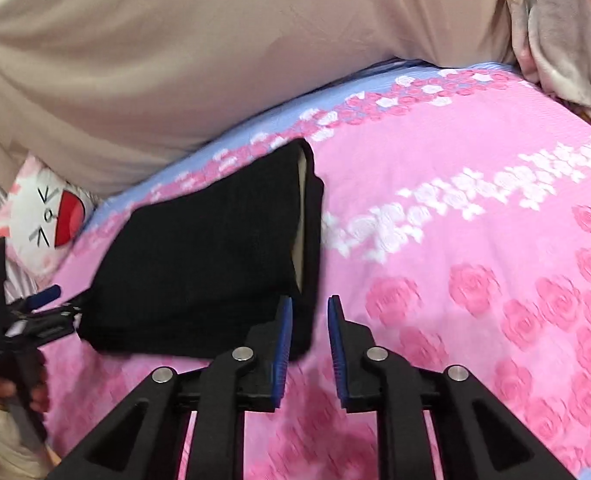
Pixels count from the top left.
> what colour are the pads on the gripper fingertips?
blue
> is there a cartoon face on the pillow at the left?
yes, there is
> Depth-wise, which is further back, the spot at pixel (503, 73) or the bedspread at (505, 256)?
The spot at pixel (503, 73).
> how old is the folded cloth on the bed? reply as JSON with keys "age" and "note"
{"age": null, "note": "can't tell the cloth's age from a photo"}
